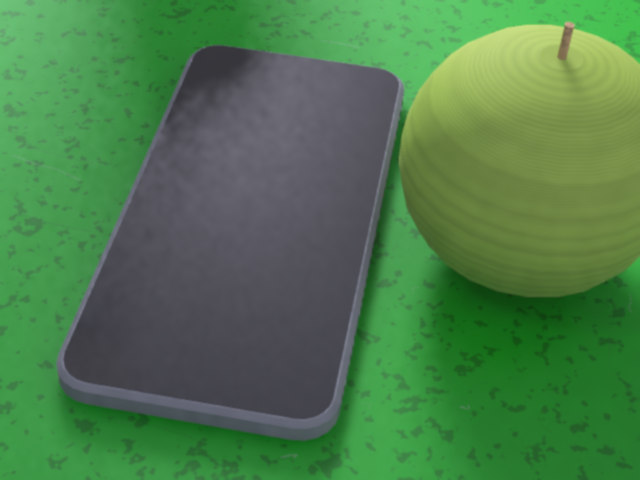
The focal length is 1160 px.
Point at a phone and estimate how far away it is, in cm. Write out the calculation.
Pixel: (242, 248)
Endpoints: (120, 213), (369, 263)
Size in the image = √((369 - 120)² + (263 - 213)²) = 254 px
Real size ≈ 7.6 cm
Depth = focal length × real size / size in the image = 1160 × 7.6 / 254 = 34.7 cm
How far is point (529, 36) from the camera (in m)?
0.314
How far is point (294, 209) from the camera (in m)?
0.351
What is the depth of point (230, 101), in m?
0.387
